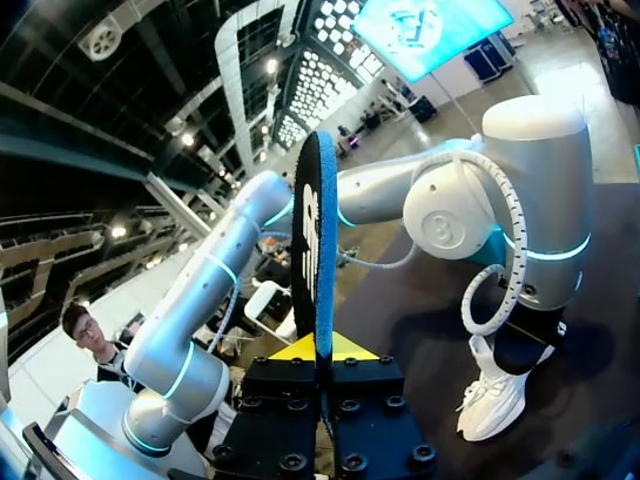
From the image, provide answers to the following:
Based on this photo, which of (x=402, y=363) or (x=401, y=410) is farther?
(x=402, y=363)

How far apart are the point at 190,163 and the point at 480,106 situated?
7413 millimetres

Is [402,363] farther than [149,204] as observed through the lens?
No

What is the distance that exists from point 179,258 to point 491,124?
246.52 inches

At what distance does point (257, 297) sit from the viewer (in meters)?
2.315

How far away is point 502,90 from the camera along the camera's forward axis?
2873 millimetres

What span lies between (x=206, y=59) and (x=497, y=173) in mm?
5951

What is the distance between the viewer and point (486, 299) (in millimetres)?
502

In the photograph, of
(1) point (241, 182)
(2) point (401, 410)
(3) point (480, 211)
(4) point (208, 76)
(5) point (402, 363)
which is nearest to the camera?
(2) point (401, 410)

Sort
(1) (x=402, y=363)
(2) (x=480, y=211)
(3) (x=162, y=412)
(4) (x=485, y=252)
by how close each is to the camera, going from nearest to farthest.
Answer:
1. (2) (x=480, y=211)
2. (3) (x=162, y=412)
3. (4) (x=485, y=252)
4. (1) (x=402, y=363)

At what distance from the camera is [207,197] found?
267.47 inches

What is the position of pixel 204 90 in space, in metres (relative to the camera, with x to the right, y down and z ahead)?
(-2.608, -3.362, 4.401)

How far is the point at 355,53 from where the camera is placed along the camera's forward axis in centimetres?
544.2

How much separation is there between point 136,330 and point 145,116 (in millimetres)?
4342

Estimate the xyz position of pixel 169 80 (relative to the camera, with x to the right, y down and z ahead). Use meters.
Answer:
(-3.059, -3.234, 3.537)

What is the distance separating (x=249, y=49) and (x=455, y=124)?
16.287 ft

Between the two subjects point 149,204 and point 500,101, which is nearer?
point 500,101

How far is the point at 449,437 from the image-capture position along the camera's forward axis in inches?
12.73

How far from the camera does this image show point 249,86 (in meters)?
5.705

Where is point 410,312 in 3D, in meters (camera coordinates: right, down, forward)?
(0.275, 0.222, 0.696)

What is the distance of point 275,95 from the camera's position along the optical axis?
656.8 centimetres

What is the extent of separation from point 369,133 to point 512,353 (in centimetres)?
779.5

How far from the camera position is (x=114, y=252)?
16.944 feet
